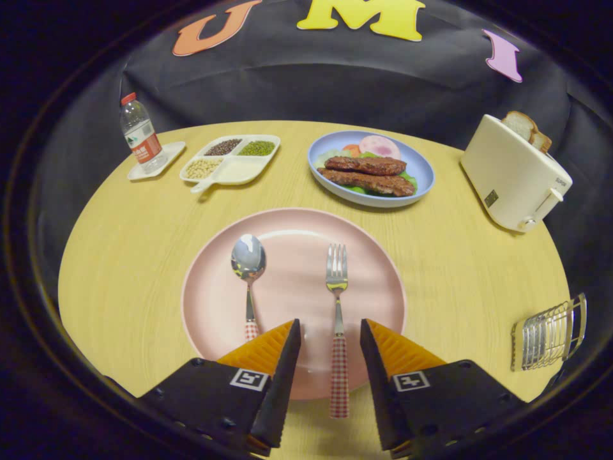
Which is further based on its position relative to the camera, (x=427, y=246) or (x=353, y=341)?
(x=427, y=246)

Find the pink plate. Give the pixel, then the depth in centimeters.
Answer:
(205, 306), 16.7 centimeters

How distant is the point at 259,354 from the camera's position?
0.301 ft

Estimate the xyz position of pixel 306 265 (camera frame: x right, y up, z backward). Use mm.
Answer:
(-1, -40, -201)

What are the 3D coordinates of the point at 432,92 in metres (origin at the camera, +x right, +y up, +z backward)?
(0.337, 0.470, -0.372)

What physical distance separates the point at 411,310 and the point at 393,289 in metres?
0.041

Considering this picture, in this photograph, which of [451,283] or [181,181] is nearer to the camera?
[451,283]

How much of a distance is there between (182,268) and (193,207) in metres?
0.105

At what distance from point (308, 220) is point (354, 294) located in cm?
10.0

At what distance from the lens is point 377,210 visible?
0.260m

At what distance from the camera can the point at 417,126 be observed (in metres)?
0.487

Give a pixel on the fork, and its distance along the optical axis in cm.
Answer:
[338, 319], 16.3 cm

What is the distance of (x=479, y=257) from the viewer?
0.209 meters

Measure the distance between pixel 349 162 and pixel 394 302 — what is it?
0.688 ft

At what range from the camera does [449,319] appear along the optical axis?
0.162 m

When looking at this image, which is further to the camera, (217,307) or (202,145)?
(202,145)

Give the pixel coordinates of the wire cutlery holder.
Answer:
(548, 333)

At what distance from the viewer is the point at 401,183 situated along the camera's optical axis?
0.246 m

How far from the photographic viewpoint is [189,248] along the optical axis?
0.727 ft

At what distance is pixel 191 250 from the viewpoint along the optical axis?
22.0cm
